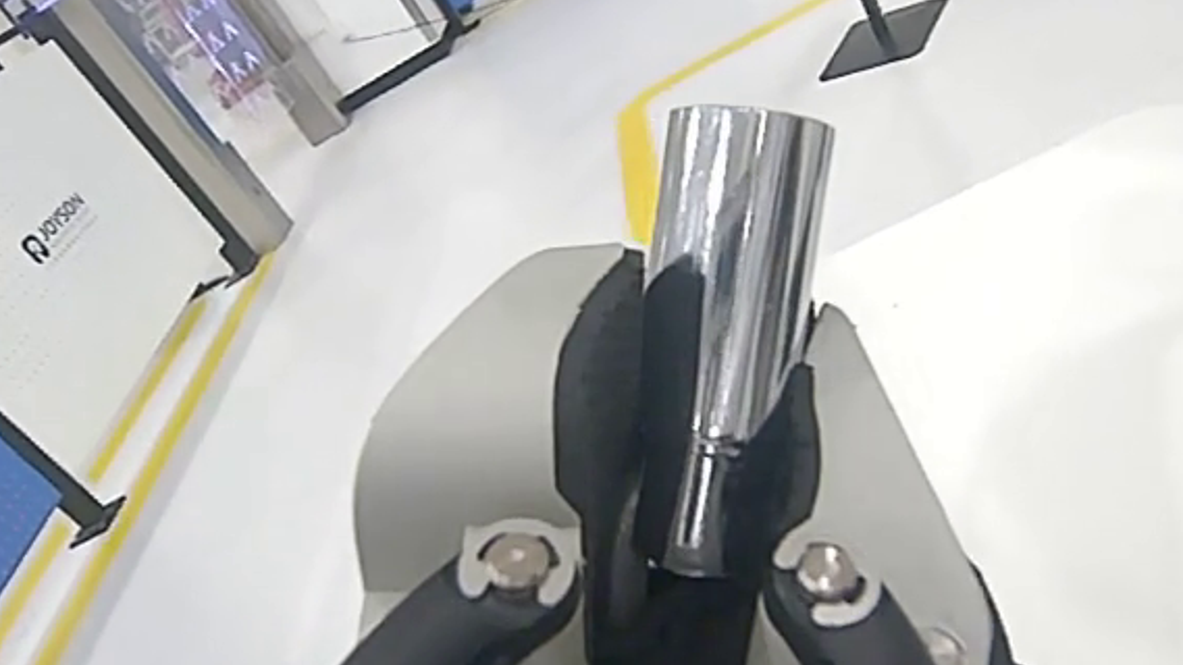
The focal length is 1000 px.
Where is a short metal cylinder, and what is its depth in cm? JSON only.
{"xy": [726, 316], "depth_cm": 10.7}
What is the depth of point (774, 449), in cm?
10.6
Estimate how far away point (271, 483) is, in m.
2.397
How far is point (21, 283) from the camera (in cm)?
293.1
